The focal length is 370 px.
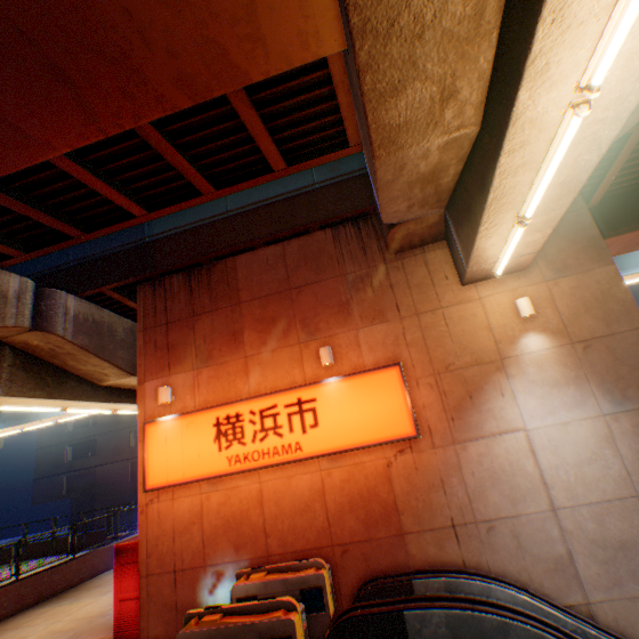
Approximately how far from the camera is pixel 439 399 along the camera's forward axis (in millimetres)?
8154

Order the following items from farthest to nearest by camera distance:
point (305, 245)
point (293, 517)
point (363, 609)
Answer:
point (305, 245), point (293, 517), point (363, 609)

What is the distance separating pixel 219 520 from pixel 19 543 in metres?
10.8

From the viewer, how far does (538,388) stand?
7.69 meters

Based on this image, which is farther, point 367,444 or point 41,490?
point 41,490

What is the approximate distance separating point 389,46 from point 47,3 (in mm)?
3271

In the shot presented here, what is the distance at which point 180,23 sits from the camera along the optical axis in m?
3.74

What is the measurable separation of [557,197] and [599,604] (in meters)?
7.21

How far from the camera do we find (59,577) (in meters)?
14.8

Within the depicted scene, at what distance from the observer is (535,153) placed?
441 centimetres

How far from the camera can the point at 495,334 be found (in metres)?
8.19

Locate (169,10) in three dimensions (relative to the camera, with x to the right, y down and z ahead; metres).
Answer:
(-1.51, -3.12, 3.62)

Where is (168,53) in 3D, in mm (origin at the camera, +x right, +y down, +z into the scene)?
(-1671, -2962, 3998)

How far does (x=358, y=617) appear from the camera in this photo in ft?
17.8

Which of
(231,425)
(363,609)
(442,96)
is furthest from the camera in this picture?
(231,425)

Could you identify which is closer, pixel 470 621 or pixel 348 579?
pixel 470 621

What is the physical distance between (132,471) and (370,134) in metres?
41.4

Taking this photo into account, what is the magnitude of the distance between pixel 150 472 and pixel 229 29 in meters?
9.36

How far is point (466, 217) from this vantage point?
654 centimetres

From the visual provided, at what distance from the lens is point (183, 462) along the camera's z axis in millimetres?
9167

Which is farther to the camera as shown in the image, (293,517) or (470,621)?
(293,517)

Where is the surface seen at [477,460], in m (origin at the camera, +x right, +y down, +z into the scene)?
(3.33, 2.94, 7.66)

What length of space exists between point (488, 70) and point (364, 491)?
25.6ft
